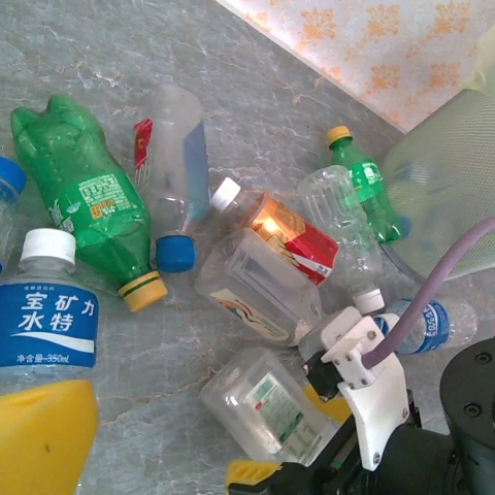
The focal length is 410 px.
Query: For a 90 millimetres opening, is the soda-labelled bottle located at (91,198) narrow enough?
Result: Yes.
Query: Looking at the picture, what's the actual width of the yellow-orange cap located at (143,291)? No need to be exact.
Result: About 20 millimetres.
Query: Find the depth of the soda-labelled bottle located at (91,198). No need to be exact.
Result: About 271 millimetres.
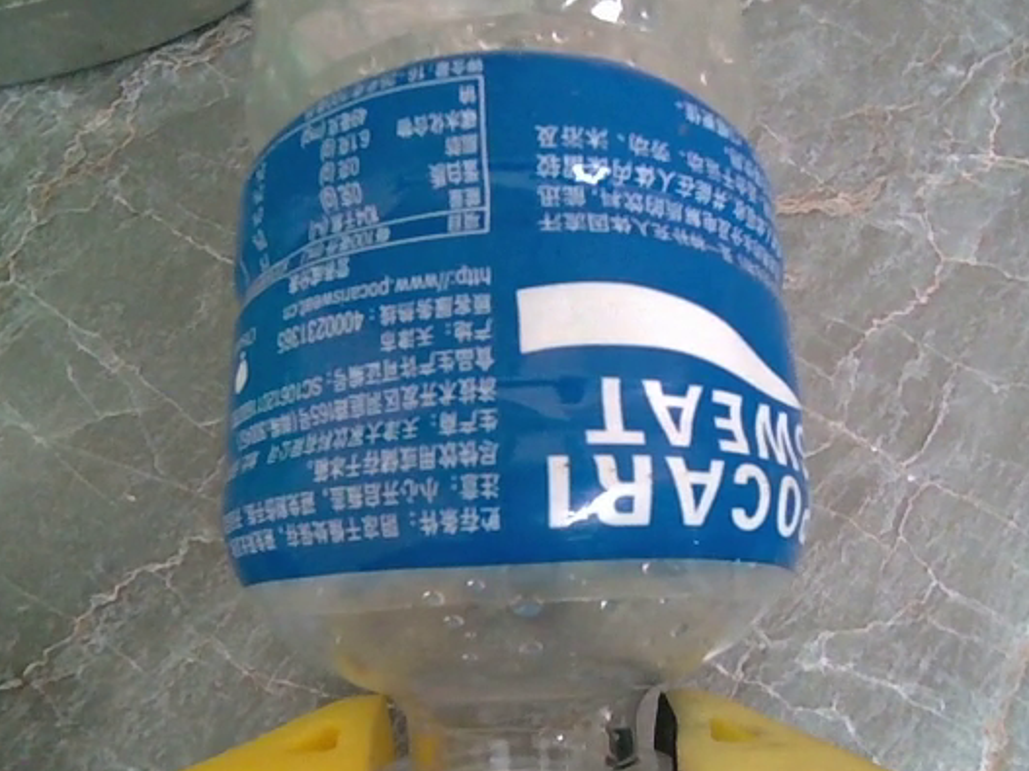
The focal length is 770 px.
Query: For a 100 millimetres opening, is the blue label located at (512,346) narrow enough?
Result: Yes.
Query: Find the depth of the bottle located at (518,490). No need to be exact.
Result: About 63 millimetres.
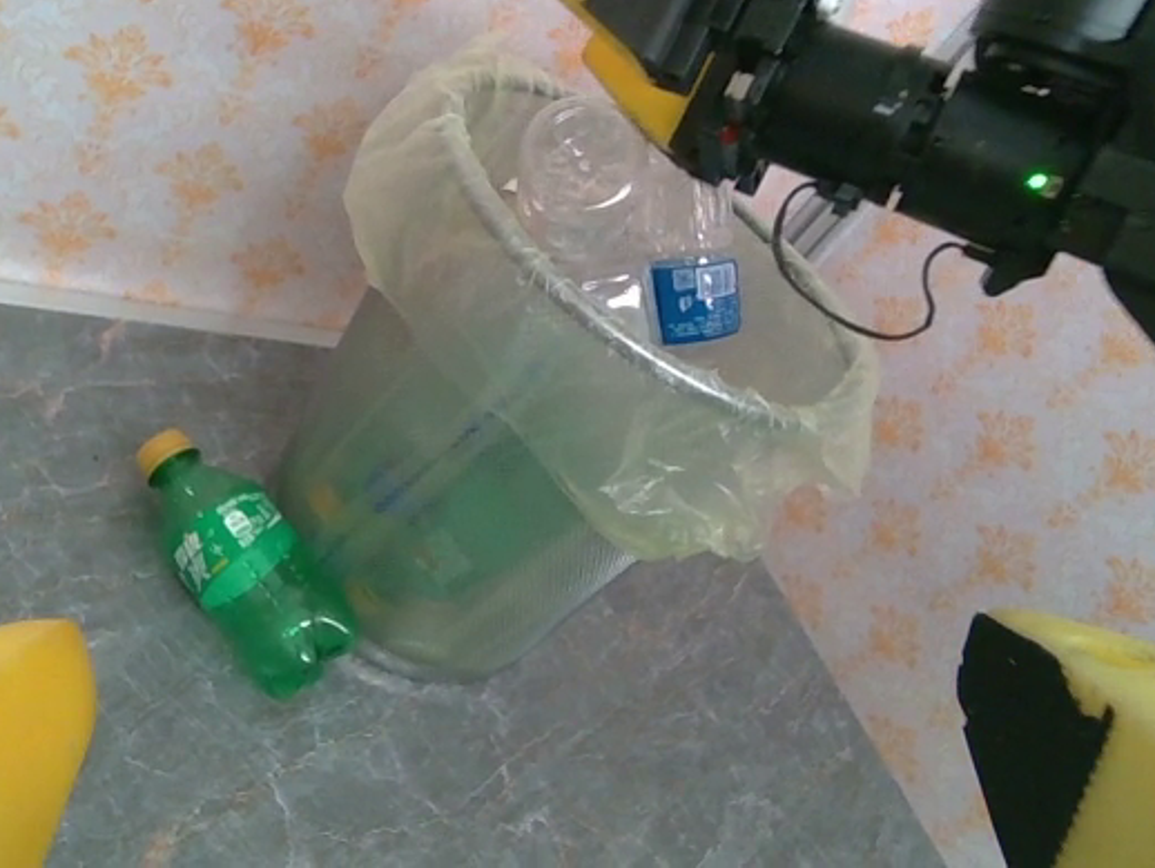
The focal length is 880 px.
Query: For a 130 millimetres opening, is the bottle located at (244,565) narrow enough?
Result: Yes.
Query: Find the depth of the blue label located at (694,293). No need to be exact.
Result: About 517 millimetres.
